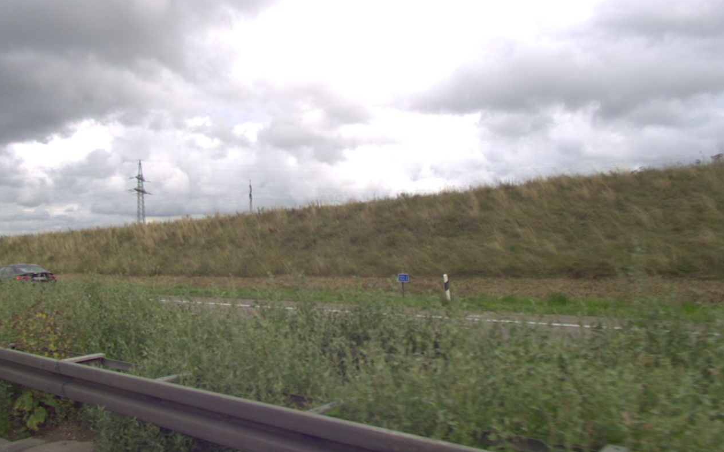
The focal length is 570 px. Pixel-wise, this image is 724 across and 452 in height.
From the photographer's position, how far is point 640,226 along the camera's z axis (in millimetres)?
22607

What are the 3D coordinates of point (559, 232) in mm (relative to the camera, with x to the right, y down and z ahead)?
(7810, 289, 24139)

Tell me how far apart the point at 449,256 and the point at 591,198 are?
246 inches

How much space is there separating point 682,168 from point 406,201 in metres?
12.5

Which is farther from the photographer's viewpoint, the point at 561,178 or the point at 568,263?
the point at 561,178

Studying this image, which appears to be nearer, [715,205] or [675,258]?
[675,258]

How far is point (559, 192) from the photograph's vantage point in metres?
26.8

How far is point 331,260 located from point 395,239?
3362 mm

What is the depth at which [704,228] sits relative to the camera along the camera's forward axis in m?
21.1

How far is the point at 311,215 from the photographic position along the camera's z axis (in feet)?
116

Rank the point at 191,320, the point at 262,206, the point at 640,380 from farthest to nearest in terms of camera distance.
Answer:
the point at 262,206
the point at 191,320
the point at 640,380

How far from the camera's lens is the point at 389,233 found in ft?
95.5

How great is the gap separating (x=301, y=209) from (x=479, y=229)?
1486 cm

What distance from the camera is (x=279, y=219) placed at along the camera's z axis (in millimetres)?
36387

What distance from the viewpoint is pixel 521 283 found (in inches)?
880

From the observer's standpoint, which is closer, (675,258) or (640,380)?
(640,380)

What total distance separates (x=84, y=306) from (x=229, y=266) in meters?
26.7

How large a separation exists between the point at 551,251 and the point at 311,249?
12838 millimetres

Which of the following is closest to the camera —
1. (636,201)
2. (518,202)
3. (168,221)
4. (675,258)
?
(675,258)

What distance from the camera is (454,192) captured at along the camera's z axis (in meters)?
30.5

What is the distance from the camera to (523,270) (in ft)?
74.5

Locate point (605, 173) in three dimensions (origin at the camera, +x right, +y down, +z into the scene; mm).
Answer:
(10490, -2180, 26687)

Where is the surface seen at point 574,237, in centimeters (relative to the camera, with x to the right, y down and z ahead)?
(813, 49, 2339)
